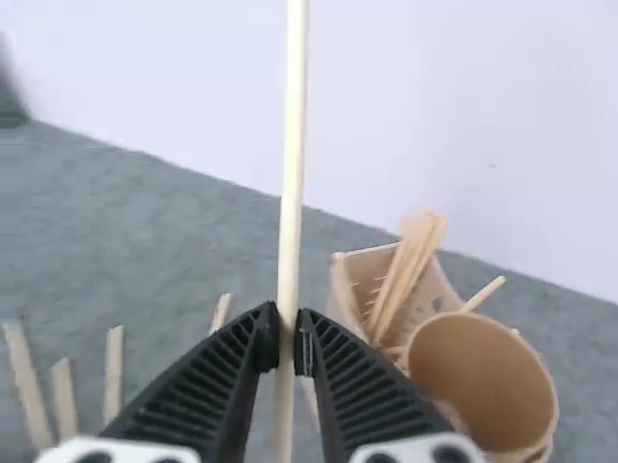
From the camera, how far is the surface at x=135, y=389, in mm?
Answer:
353 millimetres.
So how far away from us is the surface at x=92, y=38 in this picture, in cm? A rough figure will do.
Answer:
47 centimetres.
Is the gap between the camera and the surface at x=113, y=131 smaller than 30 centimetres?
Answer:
No.
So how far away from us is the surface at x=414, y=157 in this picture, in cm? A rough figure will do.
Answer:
46 centimetres.
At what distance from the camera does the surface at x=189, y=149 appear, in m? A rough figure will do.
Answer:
0.54 metres.
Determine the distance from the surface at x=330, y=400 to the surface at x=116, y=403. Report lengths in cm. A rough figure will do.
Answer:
31 centimetres.
